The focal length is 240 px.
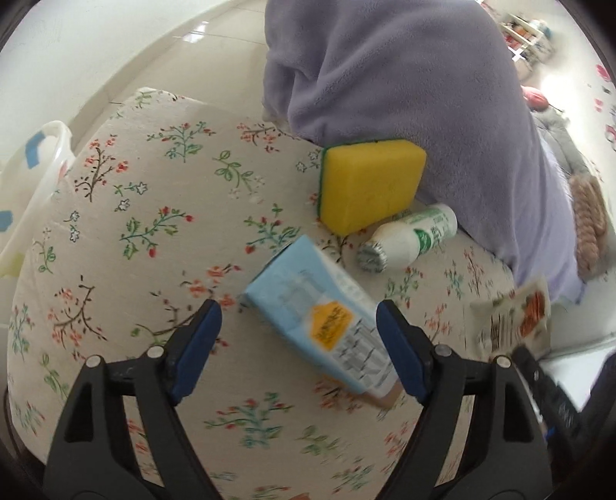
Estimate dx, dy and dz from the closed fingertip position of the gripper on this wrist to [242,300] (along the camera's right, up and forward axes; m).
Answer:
(-0.035, -0.001, 0.012)

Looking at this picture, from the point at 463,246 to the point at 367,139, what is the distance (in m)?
0.18

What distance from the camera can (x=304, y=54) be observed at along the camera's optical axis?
17.0cm

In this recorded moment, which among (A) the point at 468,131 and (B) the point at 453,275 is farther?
(B) the point at 453,275

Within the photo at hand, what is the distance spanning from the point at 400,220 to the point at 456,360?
125 millimetres

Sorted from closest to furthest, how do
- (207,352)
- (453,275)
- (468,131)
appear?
(207,352)
(468,131)
(453,275)

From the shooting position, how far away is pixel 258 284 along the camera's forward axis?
0.12 m

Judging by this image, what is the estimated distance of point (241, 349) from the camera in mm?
132

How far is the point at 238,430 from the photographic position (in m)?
0.11

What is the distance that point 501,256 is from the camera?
0.848ft

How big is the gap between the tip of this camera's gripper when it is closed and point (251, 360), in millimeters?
48

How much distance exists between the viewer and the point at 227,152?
0.560 feet

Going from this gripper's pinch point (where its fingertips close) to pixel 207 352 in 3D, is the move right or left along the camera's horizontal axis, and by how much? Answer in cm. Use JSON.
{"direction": "left", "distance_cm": 3.8}

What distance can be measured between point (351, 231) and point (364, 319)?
0.06 m

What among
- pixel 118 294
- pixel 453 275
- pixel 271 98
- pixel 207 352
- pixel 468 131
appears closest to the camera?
pixel 207 352

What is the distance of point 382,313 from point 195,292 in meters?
0.11

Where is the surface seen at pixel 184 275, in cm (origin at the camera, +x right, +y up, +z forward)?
(-7.1, -2.1, 13.5)

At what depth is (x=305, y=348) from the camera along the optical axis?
0.11 metres

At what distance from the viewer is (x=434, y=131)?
0.521 ft

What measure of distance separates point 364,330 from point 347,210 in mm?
74

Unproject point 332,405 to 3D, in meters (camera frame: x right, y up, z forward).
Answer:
(0.024, -0.115, 0.137)

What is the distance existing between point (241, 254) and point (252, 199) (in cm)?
4.1

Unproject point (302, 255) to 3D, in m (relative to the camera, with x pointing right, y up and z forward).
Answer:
(0.002, -0.007, 0.127)

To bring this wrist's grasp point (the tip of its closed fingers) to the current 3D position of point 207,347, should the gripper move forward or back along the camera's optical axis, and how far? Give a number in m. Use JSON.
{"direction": "back", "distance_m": 0.043}

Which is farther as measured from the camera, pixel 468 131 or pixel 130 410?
pixel 468 131

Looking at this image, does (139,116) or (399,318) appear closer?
(399,318)

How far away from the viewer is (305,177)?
18.7 centimetres
